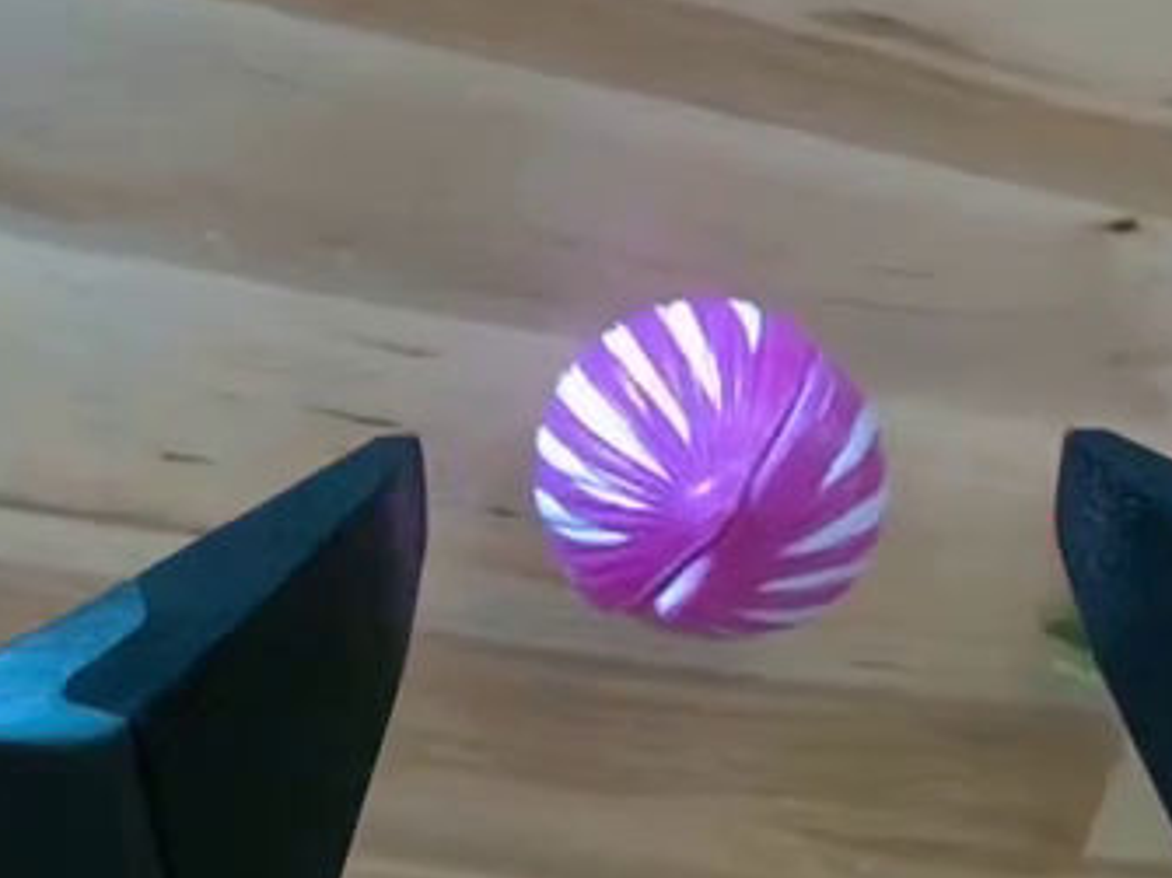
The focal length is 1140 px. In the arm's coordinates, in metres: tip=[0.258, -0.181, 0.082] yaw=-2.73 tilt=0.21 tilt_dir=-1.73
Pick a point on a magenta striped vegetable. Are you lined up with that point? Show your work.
Magenta striped vegetable: at (708, 445)
Going straight down, the gripper lands at: (665, 349)
Gap right in the picture ~ 0.005 m
Gap up in the picture ~ -0.012 m
Picture right, in the arm's axes = (cos(yaw), sin(yaw)) = (cos(-2.73), sin(-2.73)) = (-0.916, -0.400)
Picture up, in the arm's axes = (-sin(yaw), cos(yaw)) = (0.400, -0.916)
Move = gap right * picture right + gap up * picture up = 0.005 * (-0.916, -0.400) + (-0.012) * (0.400, -0.916) = (-0.009, 0.009) m
Goal = tip + move = (0.258, -0.181) + (-0.009, 0.009) = (0.249, -0.172) m
Distance to move = sqrt((-0.009)**2 + 0.009**2) = 0.013 m
Lined up (within 0.02 m)? 0.013 < 0.02, so yes
